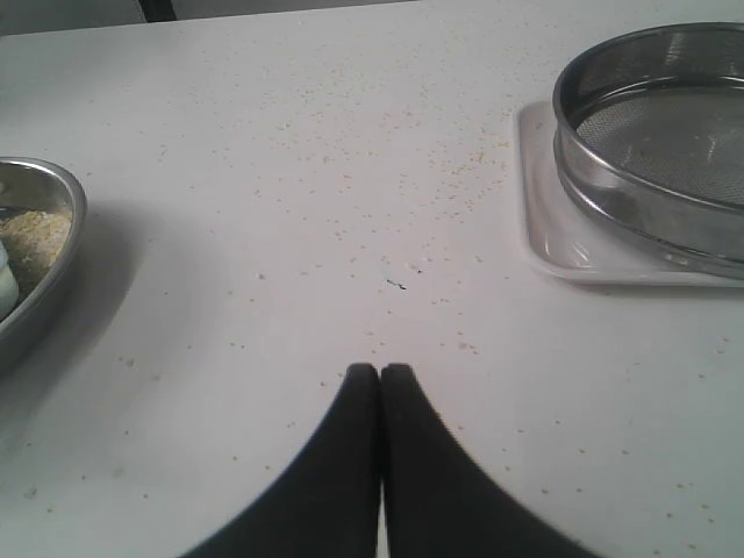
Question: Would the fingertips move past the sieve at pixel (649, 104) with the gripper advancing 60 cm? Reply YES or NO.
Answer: YES.

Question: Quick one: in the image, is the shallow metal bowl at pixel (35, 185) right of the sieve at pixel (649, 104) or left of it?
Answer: Left.

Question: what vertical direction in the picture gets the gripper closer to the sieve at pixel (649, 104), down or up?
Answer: Up.

